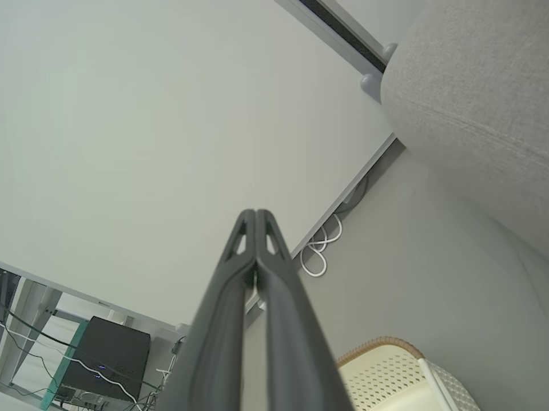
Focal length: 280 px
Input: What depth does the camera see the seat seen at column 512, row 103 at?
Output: roughly 21.0 centimeters
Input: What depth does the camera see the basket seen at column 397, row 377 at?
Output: roughly 47.2 centimeters
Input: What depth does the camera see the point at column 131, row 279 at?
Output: roughly 84.4 centimeters
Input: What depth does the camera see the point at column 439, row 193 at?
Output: roughly 65.2 centimeters
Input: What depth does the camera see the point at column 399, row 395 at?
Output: roughly 49.4 centimeters
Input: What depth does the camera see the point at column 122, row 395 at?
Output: roughly 158.6 centimeters
